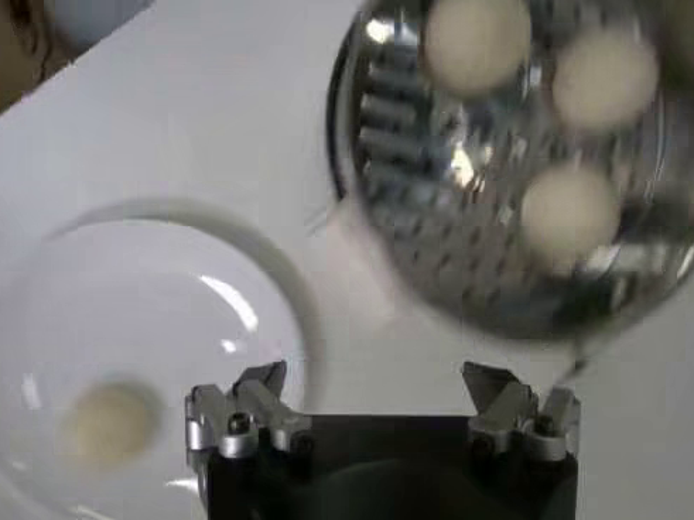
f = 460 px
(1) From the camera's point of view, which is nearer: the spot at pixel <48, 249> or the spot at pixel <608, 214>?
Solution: spot at pixel <608, 214>
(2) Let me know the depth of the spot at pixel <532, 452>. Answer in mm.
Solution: 147
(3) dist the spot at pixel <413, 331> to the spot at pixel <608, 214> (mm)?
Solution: 247
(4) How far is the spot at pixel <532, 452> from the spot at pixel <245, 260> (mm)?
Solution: 355
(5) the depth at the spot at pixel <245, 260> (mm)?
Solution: 458
